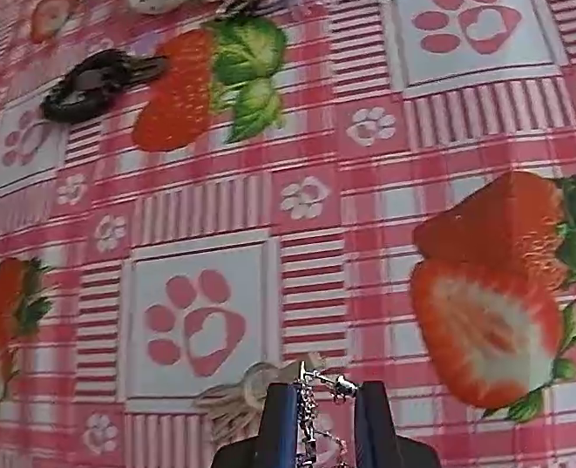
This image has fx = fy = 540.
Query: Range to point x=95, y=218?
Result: 25.4 cm
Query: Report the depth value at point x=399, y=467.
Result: 8.3 cm
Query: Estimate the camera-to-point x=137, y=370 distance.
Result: 21.8 cm
